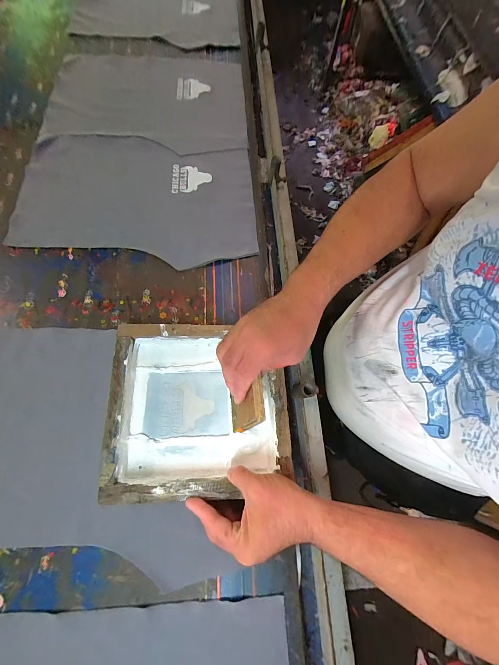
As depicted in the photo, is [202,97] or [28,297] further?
[202,97]

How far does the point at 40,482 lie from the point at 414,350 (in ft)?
1.74

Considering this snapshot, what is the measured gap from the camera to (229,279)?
522 millimetres

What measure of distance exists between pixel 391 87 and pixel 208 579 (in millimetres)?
2730

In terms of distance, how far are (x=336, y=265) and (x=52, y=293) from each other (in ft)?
1.60

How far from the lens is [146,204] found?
0.56m

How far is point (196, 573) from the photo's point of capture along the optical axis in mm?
359

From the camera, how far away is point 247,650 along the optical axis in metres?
0.34

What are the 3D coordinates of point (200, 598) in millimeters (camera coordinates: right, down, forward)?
(-63, 342, 352)

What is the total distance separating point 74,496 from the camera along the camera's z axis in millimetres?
389

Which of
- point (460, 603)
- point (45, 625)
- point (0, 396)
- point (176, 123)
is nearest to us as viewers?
point (460, 603)

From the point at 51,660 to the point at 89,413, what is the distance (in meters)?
0.29

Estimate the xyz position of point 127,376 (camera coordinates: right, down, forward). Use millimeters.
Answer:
(-181, 65, 409)

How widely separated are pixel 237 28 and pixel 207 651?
1286mm

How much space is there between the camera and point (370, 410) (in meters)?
0.35

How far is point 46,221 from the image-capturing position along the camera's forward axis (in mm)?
559

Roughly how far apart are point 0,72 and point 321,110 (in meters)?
2.05

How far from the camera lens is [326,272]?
1.086 feet

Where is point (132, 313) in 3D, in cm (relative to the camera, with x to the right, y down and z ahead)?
(-20.8, -3.4, 48.7)

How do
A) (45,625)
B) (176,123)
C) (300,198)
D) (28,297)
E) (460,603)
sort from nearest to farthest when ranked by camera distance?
(460,603) → (45,625) → (28,297) → (176,123) → (300,198)

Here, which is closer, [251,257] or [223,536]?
[223,536]

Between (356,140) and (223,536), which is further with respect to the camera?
(356,140)

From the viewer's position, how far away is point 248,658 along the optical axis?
337mm
